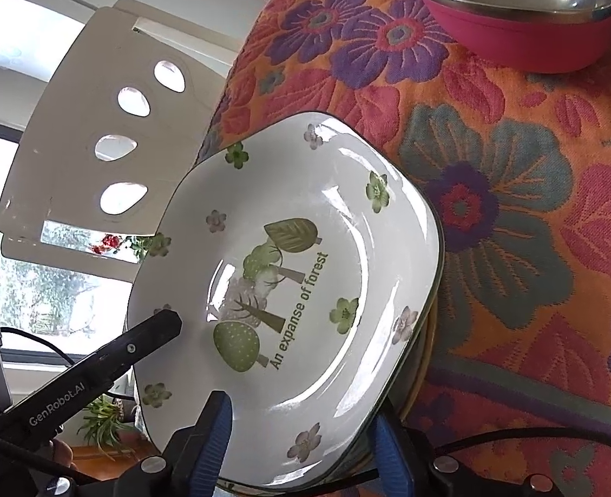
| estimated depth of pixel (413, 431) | 3.4 inches. |
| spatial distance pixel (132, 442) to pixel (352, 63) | 68.0 inches. |
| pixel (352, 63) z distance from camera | 8.4 inches. |
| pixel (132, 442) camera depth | 49.9 inches. |
